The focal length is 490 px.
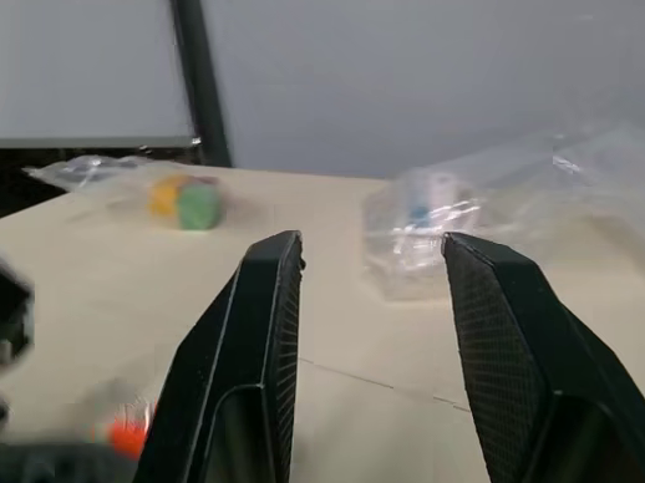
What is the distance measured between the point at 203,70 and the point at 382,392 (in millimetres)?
729

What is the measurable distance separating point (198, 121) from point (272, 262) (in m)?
0.88

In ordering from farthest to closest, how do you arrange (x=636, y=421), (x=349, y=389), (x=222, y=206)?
1. (x=222, y=206)
2. (x=349, y=389)
3. (x=636, y=421)

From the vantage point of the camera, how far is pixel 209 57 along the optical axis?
2.786 feet

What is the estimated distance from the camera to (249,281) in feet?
0.24

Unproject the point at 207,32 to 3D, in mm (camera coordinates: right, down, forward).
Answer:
(-201, -364, 836)

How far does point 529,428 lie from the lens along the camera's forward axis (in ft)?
0.21

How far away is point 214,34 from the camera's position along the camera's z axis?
0.83 m

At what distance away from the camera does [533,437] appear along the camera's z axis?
6.3cm

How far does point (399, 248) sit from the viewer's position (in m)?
0.40

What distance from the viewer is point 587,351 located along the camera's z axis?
0.06m

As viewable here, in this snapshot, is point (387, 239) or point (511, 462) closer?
point (511, 462)

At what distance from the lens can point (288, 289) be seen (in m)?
0.08

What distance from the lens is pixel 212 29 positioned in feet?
2.73

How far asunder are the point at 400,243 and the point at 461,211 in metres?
0.06

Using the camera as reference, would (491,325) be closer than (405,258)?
Yes

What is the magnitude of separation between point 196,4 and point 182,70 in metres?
0.12

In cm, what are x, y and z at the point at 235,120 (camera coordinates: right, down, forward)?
(-15.7, -22.1, 88.1)

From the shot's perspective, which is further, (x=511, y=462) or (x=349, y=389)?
(x=349, y=389)

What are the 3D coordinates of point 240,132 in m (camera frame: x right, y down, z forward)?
(-0.149, -0.199, 0.888)

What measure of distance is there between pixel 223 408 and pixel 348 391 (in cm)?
25.4

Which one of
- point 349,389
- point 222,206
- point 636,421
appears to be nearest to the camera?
point 636,421
